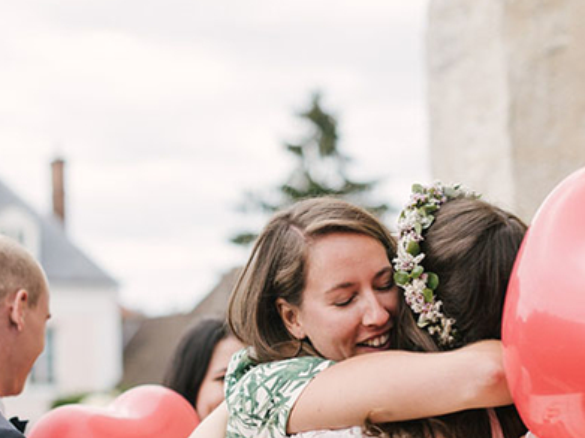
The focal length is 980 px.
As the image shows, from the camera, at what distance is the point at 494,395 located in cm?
160

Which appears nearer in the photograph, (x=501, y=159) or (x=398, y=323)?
(x=398, y=323)

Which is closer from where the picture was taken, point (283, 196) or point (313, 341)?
point (313, 341)

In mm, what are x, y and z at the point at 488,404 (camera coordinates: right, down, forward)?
(319, 303, 1603)

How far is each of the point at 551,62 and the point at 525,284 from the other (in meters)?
2.62

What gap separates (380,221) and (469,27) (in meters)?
2.35

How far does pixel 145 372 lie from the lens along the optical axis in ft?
89.5

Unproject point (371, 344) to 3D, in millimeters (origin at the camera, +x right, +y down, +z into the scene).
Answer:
(152, 241, 1879)

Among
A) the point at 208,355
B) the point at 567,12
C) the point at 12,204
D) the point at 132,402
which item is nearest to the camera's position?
the point at 132,402

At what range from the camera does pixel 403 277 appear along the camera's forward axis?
175cm

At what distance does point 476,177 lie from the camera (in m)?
4.16

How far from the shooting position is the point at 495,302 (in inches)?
68.1

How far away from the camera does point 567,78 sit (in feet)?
13.0

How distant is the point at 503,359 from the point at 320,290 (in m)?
0.40

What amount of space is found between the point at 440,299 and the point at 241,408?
420mm

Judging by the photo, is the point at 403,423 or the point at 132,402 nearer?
the point at 403,423

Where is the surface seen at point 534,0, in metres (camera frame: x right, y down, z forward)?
(0.96, -0.86, 3.96)

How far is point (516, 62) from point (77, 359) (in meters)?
23.2

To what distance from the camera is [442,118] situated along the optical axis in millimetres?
4373

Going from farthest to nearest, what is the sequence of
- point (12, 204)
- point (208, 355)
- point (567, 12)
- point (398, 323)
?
point (12, 204), point (567, 12), point (208, 355), point (398, 323)

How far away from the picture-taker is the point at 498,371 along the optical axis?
160 cm

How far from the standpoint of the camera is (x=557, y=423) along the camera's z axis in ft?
4.90

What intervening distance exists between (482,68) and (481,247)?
2.46 m
